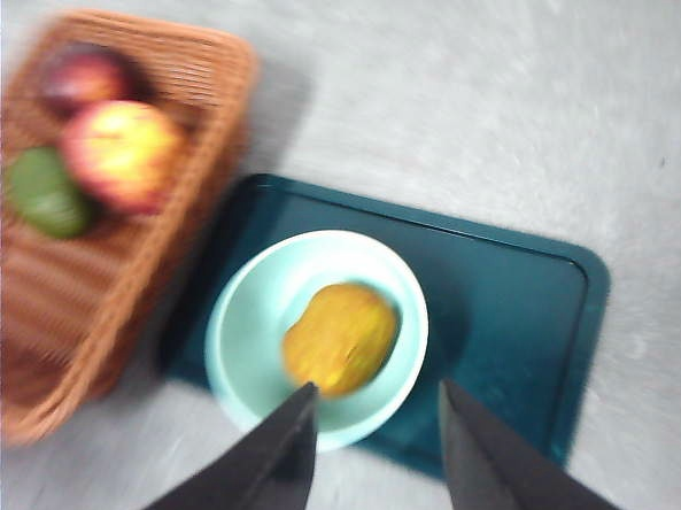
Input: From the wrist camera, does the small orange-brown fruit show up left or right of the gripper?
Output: left
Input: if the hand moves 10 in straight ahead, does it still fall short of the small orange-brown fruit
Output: no
